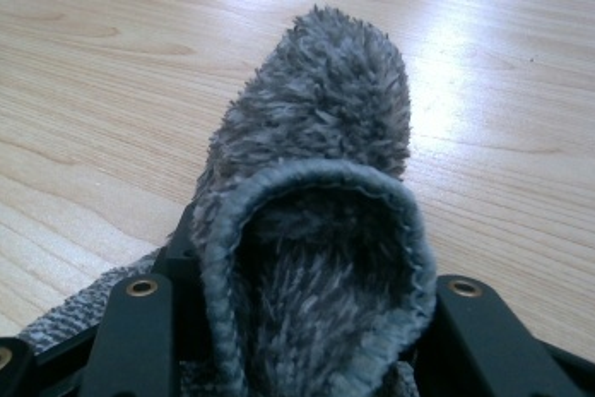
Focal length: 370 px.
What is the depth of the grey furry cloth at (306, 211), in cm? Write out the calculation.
True size: about 4.5 cm
Opposite edges: (197, 203), (421, 221)
Size in pixels = sqrt((421 - 197)^2 + (221 - 203)^2) = 225 px
Depth = focal length * true size / size in pixels = 370 * 4.5 / 225 = 7.4 cm
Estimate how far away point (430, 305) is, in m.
0.067
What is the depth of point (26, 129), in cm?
16.4
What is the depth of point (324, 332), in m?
0.071
